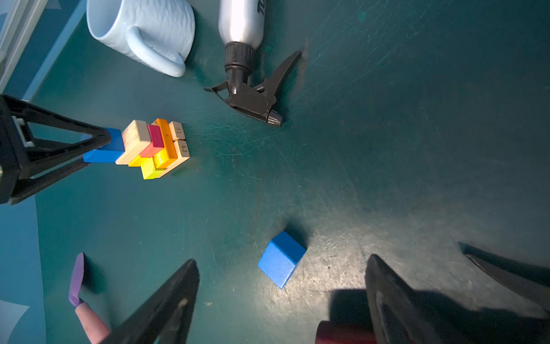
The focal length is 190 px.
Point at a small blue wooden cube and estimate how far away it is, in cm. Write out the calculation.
Pixel: (283, 253)
Endpoints: (266, 248), (295, 269)
Size in pixels = √((295 − 266)² + (269 − 248)²) = 36 px
Real size ≈ 3.0 cm
Distance = focal length × real size ÷ size in pixels = 190 × 3.0 ÷ 36 = 15.8 cm
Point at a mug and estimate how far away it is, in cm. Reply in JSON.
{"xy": [147, 29], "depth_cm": 22.3}
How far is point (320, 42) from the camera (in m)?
0.19
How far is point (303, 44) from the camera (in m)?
0.20
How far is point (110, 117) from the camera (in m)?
0.37
